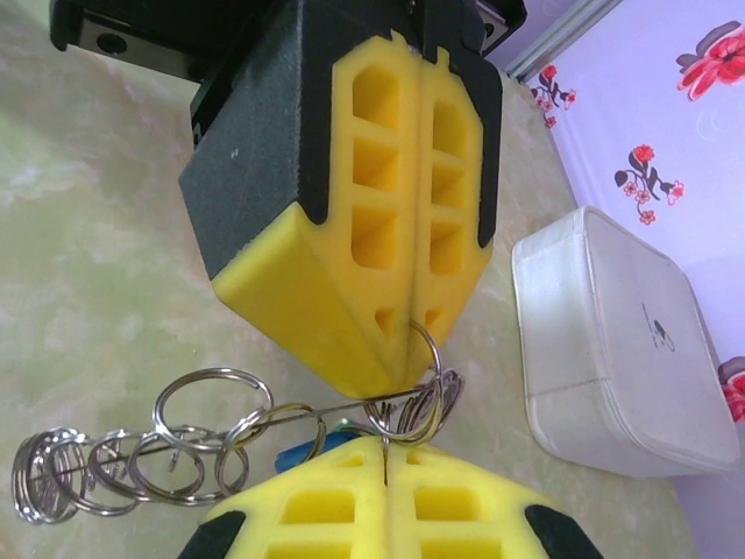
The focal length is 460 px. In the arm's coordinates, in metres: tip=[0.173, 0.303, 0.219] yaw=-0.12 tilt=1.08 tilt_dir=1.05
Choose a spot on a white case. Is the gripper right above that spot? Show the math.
White case: pixel (624, 398)
Spot straight below the gripper: (159, 509)
Gap right in the image ≈ 0.336 m
Gap up in the image ≈ 0.082 m
Image right, in the arm's axes = (cos(yaw), sin(yaw)) = (cos(-0.12), sin(-0.12)) = (0.993, -0.120)
Image up, in the arm's axes = (-sin(yaw), cos(yaw)) = (0.120, 0.993)
Move = gap right * image right + gap up * image up = 0.336 * (0.993, -0.120) + 0.082 * (0.120, 0.993) = (0.343, 0.041) m
Goal = tip + move = (0.173, 0.303) + (0.343, 0.041) = (0.516, 0.344) m
Distance to move = sqrt(0.343^2 + 0.041^2) = 0.345 m
Lined up (within 0.02 m)? 0.345 >= 0.02, so no
